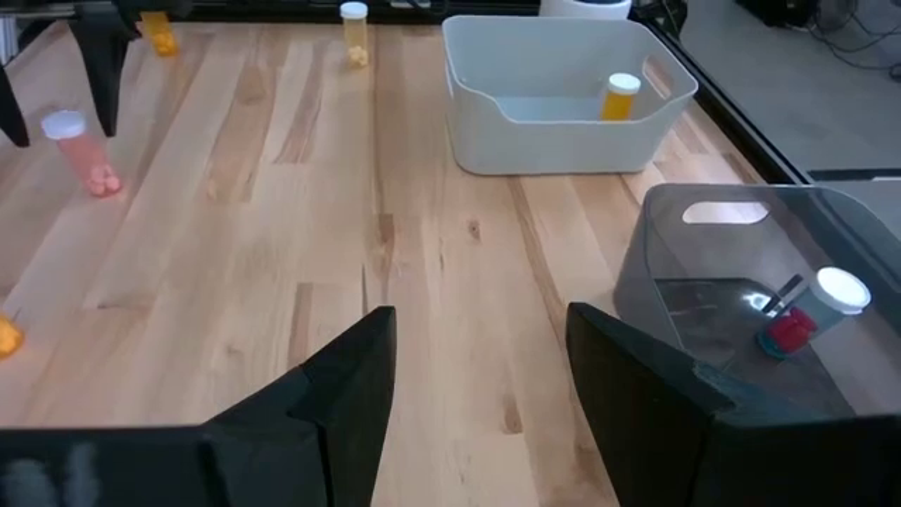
1. If the arm was aimed at the round white cap @ (624, 83) but stopped at the bottle @ (64, 124), on which side of its target did it miss, right or left?
a: left b: right
a: left
2. Filling the blank in 'the bottle @ (64, 124) is to the ___ of the round white cap @ (624, 83)', which word makes it false, right or left?
a: left b: right
b: right
